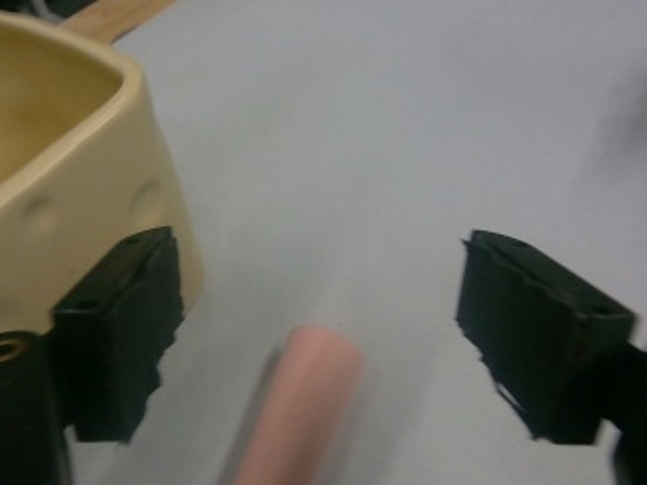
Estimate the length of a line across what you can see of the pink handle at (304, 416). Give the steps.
True size ≈ 2.6 cm
Edges: (267, 400), (334, 429)
Size in the image = sqrt((334 - 267)^2 + (429 - 400)^2) = 73 px
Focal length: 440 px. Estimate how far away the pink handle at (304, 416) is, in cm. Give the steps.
Distance = focal length * true size / size in the image = 440 * 2.6 / 73 = 15.7 cm
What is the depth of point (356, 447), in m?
0.166
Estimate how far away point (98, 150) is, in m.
0.109
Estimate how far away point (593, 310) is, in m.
0.067
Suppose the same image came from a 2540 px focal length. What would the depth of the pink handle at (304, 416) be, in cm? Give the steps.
Distance = focal length * true size / size in the image = 2540 * 2.6 / 73 = 90.5 cm
